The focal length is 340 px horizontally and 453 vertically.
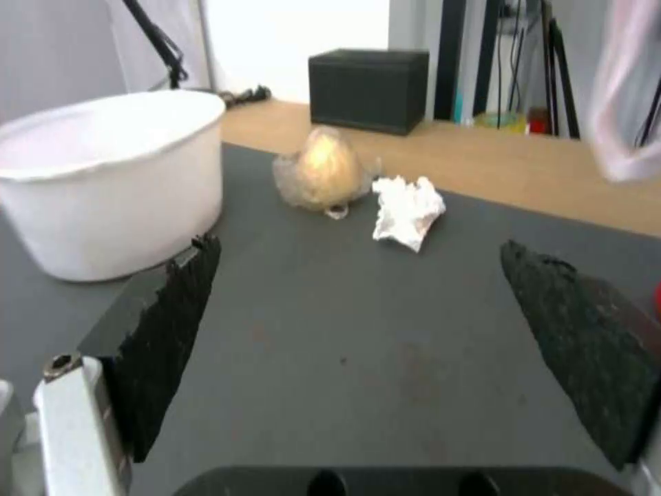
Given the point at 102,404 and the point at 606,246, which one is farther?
the point at 606,246

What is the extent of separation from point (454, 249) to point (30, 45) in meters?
1.16

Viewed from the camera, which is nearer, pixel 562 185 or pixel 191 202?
pixel 191 202

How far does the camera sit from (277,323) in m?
0.28

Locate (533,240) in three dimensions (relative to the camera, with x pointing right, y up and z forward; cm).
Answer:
(20.4, 0.6, 33.9)

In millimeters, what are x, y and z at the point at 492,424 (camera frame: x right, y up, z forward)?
(103, -85, 215)

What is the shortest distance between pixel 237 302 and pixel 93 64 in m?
1.11

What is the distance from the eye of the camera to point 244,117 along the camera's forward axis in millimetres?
734

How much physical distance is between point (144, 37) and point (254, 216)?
91.5 cm

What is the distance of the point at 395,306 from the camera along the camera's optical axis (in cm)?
29.2

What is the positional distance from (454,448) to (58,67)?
1250mm

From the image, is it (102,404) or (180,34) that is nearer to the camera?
(102,404)

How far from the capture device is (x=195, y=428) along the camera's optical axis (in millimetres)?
220

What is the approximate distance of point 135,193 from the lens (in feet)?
0.89

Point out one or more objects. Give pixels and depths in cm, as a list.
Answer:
- black box (369, 90): 58.4 cm
- ball (322, 169): 37.7 cm
- bare mat (344, 359): 25.4 cm
- bowl (111, 180): 25.6 cm
- tissue (408, 211): 35.3 cm

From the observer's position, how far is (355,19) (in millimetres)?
681

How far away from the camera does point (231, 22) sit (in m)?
0.87

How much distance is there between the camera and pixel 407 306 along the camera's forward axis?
29.1 cm
